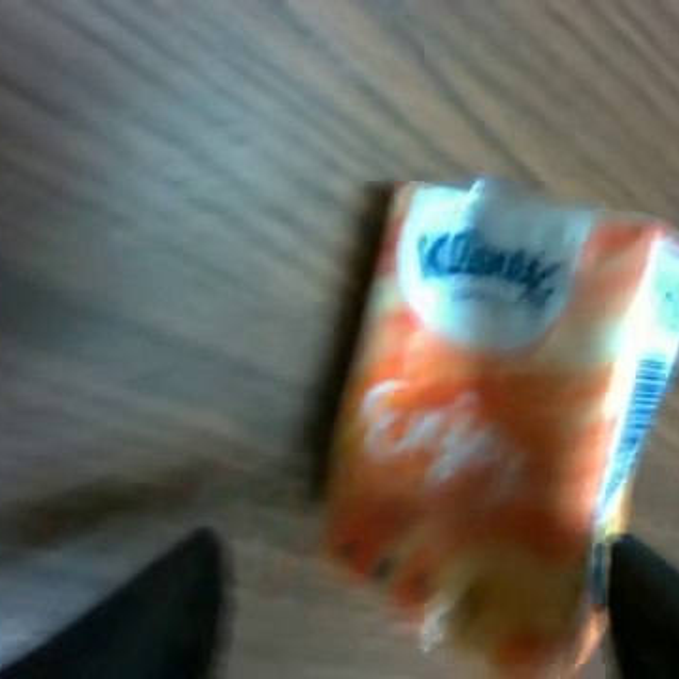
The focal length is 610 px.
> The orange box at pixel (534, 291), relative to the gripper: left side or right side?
right
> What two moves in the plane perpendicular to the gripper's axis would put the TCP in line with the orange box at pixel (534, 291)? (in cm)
1.8 cm right and 3.7 cm up
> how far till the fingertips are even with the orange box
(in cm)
roughly 1.9 cm
